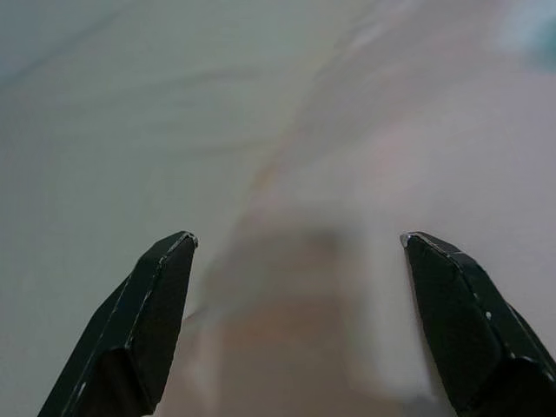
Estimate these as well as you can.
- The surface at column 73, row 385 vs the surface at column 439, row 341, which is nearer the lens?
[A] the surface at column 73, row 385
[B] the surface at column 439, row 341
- [A]
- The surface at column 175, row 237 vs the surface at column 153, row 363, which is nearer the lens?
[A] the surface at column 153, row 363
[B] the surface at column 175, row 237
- [A]
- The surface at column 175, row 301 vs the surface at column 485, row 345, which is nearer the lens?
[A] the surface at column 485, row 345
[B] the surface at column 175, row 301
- [A]
